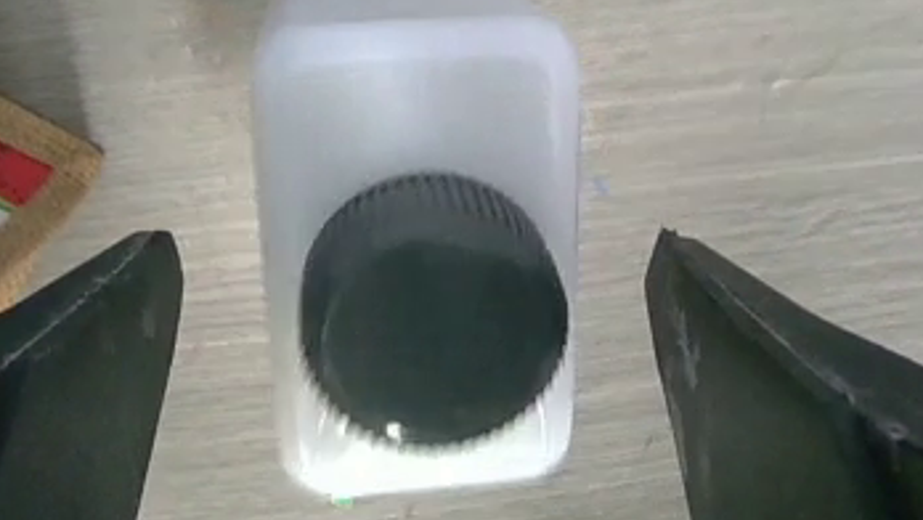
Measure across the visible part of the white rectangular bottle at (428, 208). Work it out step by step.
True size ≈ 4.4 cm
Endpoints: (261, 208), (576, 208)
Size in the image = 576 − 261 = 315 px
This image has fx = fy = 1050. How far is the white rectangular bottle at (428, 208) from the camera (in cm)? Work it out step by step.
Distance from the camera = focal length × true size / size in the image = 1050 × 4.4 / 315 = 14.7 cm
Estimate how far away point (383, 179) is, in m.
0.14
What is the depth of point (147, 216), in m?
0.31
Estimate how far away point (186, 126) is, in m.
0.30
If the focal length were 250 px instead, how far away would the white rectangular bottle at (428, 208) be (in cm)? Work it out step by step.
Distance from the camera = focal length × true size / size in the image = 250 × 4.4 / 315 = 3.5 cm
